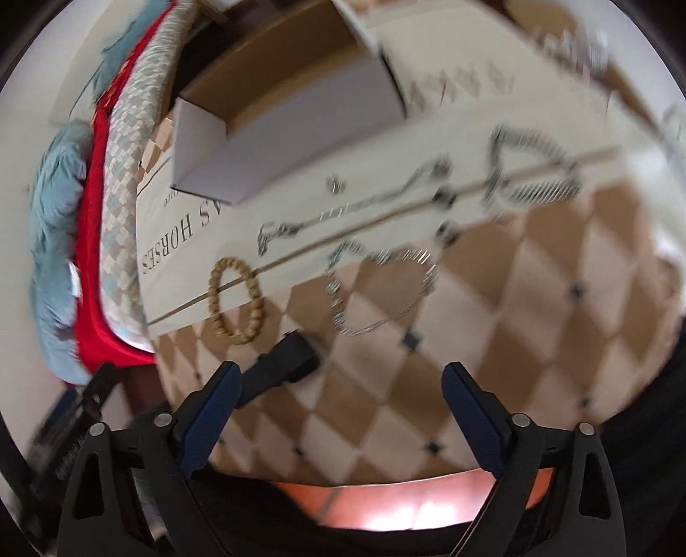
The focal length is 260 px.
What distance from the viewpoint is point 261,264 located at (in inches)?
8.47

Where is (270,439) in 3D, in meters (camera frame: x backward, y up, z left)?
(-0.220, -0.143, 0.068)

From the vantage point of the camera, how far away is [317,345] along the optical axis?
0.20 m

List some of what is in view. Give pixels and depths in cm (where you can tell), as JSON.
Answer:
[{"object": "black clip", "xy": [284, 365], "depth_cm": 16.5}, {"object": "long silver chain", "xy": [345, 210]}, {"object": "thick chain bracelet", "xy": [532, 172]}, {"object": "empty white cardboard box", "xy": [292, 112], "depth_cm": 13.4}, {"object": "thin silver necklace", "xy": [377, 296]}, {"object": "wooden bead bracelet", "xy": [234, 300]}]

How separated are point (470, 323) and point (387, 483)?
0.481 feet

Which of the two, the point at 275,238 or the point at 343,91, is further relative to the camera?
the point at 275,238

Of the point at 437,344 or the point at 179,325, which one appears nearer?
the point at 437,344

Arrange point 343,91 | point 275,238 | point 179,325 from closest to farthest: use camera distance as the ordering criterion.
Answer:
point 343,91
point 275,238
point 179,325

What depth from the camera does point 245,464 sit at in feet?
0.78

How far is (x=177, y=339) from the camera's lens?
10.80 inches

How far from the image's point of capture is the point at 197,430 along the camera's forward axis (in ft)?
0.22

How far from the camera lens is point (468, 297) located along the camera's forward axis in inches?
6.00

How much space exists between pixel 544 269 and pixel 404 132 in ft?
0.44

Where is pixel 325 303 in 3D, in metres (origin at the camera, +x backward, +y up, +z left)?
(-0.192, -0.009, 0.011)

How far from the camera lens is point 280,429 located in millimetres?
214

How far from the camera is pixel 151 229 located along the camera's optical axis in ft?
1.00

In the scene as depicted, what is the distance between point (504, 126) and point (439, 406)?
0.20 metres

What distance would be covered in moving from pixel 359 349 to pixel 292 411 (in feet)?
0.28
